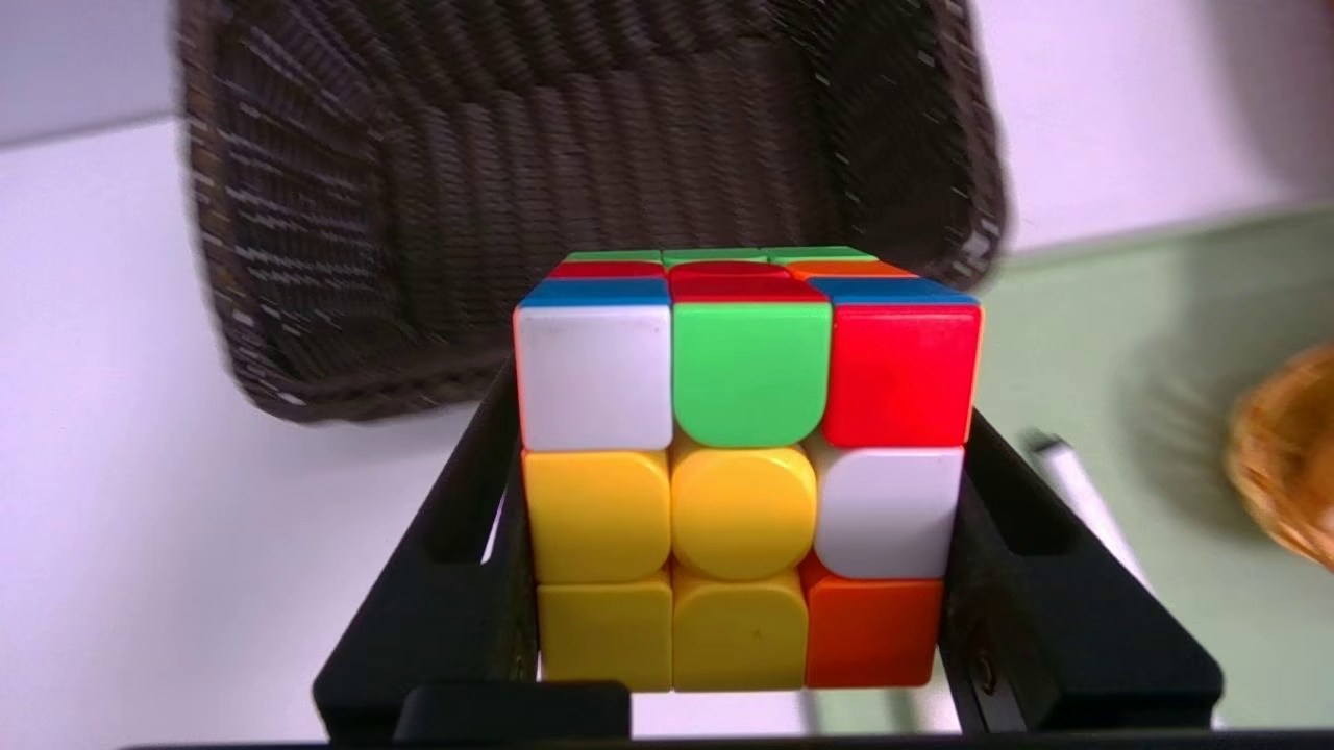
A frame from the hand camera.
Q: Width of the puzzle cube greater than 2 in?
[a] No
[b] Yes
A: [a] No
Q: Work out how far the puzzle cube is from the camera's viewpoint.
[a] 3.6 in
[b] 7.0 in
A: [a] 3.6 in
